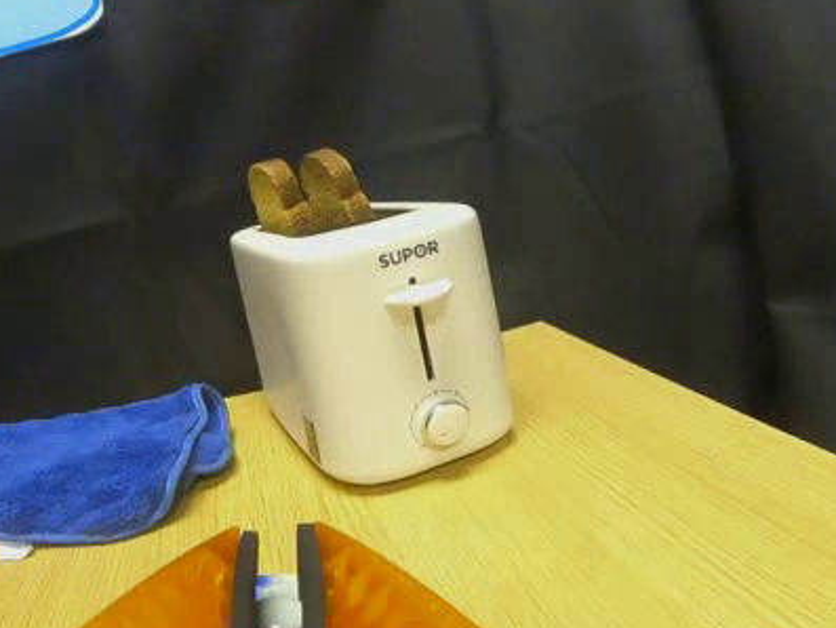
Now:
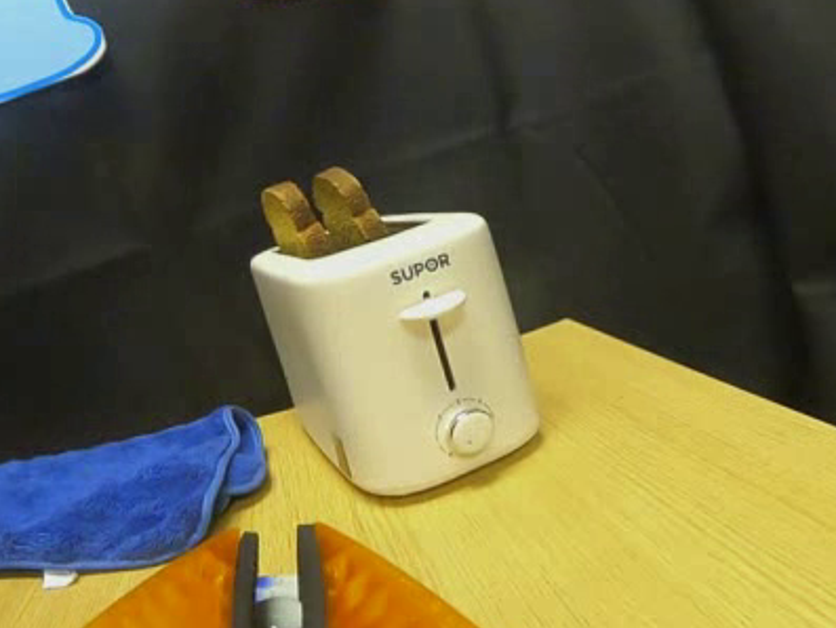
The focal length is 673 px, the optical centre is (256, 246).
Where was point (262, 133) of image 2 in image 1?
[250, 112]
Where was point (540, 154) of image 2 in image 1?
[527, 155]
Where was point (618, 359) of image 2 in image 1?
[592, 364]
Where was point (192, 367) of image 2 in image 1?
[161, 341]
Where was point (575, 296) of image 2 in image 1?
[551, 299]
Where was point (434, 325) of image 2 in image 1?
[418, 312]
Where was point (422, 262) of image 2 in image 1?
[410, 247]
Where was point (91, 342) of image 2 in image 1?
[60, 311]
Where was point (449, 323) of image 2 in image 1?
[433, 312]
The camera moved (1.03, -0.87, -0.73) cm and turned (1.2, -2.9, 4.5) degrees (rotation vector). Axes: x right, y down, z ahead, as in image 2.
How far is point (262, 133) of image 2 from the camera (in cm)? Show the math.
Same point in image 1: (250, 112)
Lens distortion: too large to triangulate
Depth: about 61.3 cm
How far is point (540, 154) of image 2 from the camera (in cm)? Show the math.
Same point in image 1: (527, 155)
Lens distortion: too large to triangulate
Depth: about 61.8 cm
